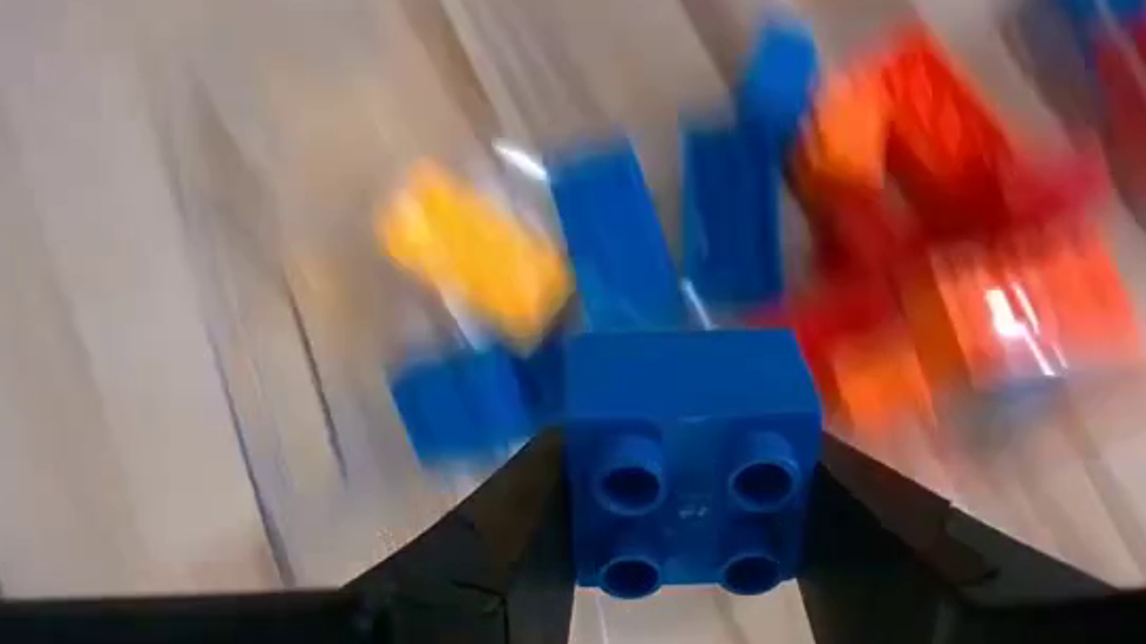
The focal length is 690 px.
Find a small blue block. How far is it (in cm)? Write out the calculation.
Position in the image: (729, 187)
Endpoints: (727, 125), (735, 305)
Apparent size = √((735 - 727)² + (305 - 125)²) = 180 px
Real size ≈ 6.4 cm
Distance = focal length × real size / apparent size = 690 × 6.4 / 180 = 24.5 cm
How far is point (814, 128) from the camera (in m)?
0.230
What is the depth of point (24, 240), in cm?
25.6
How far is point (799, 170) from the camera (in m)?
0.235
